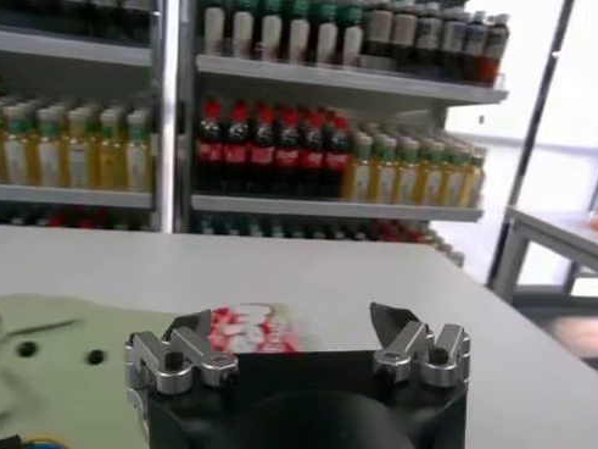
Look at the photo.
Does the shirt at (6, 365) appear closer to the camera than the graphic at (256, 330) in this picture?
Yes
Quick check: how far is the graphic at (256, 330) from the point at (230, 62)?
82.6 cm
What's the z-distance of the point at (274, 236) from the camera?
123.5 cm
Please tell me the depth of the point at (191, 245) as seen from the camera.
59.2 cm
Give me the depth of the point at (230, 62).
100.6 cm
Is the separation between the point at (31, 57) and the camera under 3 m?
Yes
